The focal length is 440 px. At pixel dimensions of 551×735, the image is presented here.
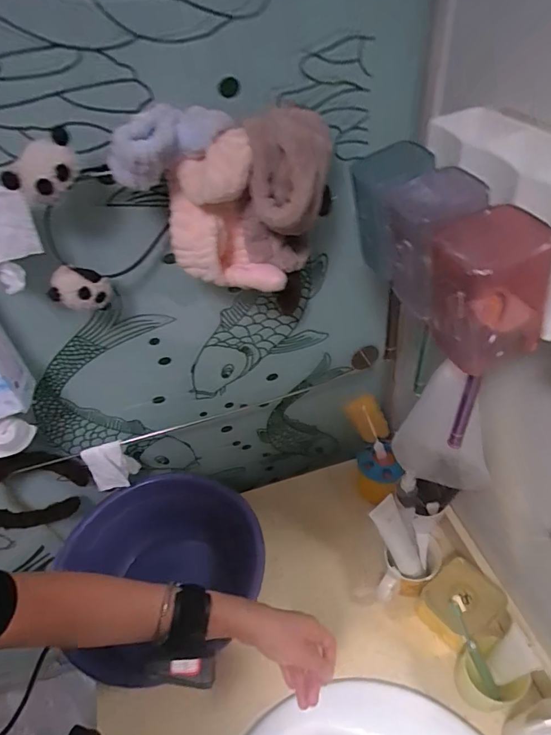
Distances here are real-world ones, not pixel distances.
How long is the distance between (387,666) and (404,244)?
57.9cm

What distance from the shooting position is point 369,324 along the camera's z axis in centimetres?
74.1

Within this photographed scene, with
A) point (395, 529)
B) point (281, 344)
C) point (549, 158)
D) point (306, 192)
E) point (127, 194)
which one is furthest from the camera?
point (281, 344)

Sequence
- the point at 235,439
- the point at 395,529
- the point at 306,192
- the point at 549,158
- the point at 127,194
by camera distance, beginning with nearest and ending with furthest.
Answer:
1. the point at 549,158
2. the point at 306,192
3. the point at 127,194
4. the point at 395,529
5. the point at 235,439

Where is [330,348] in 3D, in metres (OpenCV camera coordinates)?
(0.095, -0.029, 0.754)

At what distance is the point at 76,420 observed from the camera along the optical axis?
0.70m

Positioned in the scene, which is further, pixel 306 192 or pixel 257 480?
pixel 257 480

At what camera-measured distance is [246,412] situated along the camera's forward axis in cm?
78.5

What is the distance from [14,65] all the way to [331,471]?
0.70m

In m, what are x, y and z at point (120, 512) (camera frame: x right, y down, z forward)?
(-0.274, 0.260, 0.756)

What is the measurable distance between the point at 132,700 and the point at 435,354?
0.65 metres

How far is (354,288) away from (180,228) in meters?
0.29

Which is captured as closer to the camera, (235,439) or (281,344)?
(281,344)

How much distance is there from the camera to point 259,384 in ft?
2.48

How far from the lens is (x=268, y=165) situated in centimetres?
46.8

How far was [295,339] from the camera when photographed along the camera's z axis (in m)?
0.72

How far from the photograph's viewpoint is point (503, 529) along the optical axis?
621 mm

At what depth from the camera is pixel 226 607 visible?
16.98 inches

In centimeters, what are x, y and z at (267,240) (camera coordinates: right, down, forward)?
(-0.9, -14.5, 53.9)

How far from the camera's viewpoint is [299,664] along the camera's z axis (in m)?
0.44

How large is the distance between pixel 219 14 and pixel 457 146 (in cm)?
26.2

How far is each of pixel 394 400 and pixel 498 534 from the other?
307mm

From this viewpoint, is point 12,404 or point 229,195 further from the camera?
point 12,404
